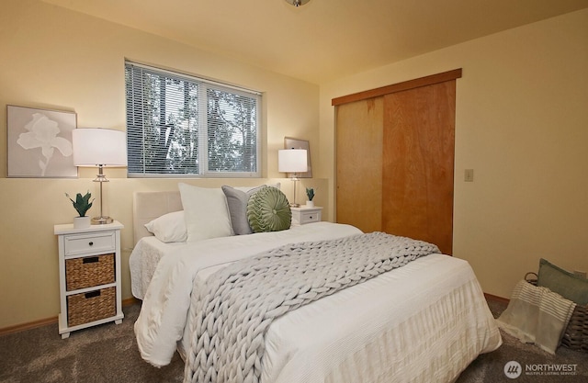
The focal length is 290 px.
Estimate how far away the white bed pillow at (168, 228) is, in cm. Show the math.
Edges: (144, 226), (186, 226)
Physical size ≈ 32.1 cm
Size in pixels = 186 − 144 = 42 px
Depth = focal length × physical size ÷ size in pixels = 290 × 32.1 ÷ 42 = 221.6 cm
